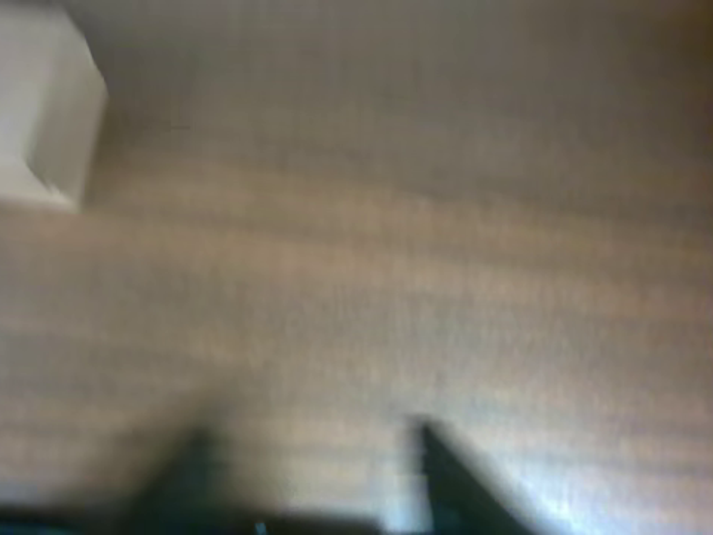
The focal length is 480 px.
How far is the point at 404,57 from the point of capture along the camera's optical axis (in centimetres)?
53.7

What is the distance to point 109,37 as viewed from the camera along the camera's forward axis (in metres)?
0.488

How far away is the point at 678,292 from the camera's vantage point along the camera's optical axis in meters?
0.517

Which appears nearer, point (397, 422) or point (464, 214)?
point (397, 422)

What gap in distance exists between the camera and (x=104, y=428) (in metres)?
0.396

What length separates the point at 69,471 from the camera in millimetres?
384

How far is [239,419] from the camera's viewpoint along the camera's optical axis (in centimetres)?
41.7

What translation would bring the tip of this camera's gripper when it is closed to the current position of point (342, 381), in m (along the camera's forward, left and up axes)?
(0.345, 0.006, -0.069)

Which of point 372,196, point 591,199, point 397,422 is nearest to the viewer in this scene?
point 397,422

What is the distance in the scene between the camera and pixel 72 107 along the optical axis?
0.397 meters

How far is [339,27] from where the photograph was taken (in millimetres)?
534

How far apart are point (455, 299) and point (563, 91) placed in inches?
10.98

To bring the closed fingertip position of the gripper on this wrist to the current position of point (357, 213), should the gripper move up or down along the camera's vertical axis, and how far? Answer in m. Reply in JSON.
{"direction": "up", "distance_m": 0.088}

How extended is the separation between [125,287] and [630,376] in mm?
488

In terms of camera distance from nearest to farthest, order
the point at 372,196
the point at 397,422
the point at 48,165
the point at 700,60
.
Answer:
the point at 48,165 < the point at 397,422 < the point at 372,196 < the point at 700,60

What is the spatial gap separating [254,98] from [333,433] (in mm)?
341

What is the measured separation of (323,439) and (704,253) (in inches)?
17.39

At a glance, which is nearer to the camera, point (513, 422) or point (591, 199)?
point (513, 422)

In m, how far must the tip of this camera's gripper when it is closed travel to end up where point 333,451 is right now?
0.353

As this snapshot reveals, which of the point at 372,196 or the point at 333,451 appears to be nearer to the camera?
the point at 333,451

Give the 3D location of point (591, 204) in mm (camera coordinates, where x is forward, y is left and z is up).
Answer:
(526, -246, 66)

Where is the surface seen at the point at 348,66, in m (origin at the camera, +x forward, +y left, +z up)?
(0.523, 0.010, 0.219)

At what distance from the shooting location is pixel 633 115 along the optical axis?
56.5 centimetres

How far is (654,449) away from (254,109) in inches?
20.06

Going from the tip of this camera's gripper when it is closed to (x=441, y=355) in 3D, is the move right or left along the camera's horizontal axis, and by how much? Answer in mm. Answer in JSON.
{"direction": "right", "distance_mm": 87}

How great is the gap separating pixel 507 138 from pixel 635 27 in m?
0.236

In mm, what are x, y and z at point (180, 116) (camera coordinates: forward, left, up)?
(477, 180, 154)
